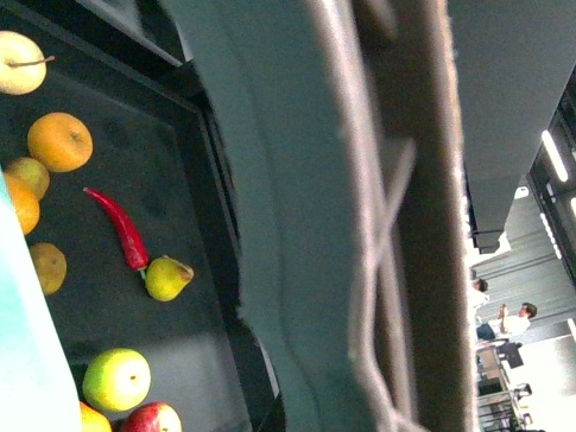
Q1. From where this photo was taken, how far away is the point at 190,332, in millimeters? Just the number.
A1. 805

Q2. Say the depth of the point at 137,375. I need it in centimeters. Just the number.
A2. 59.0

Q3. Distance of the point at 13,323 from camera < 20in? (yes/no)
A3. Yes

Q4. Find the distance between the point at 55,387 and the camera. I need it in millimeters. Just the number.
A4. 193

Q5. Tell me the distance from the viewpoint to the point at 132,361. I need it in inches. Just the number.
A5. 23.3

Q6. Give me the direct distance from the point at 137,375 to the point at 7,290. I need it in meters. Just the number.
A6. 0.441

